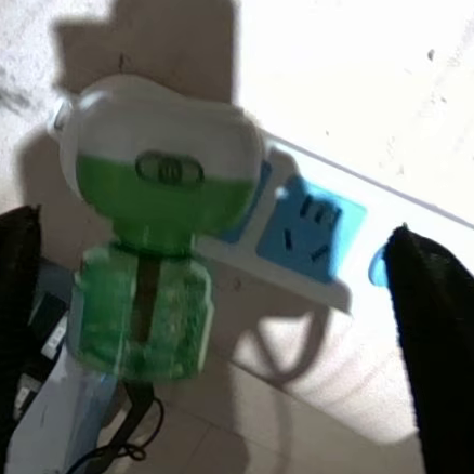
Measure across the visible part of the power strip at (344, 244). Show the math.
Actual size: about 5.7 cm
Edge pixels: (319, 302), (371, 182)
Apparent size = sqrt((371 - 319)^2 + (302 - 182)^2) = 131 px
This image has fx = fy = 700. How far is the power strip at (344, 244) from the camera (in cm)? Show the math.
Distance = focal length * actual size / apparent size = 700 * 5.7 / 131 = 30.5 cm
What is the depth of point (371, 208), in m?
0.304
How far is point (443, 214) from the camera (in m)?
0.303
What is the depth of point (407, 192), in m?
0.304
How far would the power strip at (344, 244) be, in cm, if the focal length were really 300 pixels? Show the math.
Distance = focal length * actual size / apparent size = 300 * 5.7 / 131 = 13.1 cm
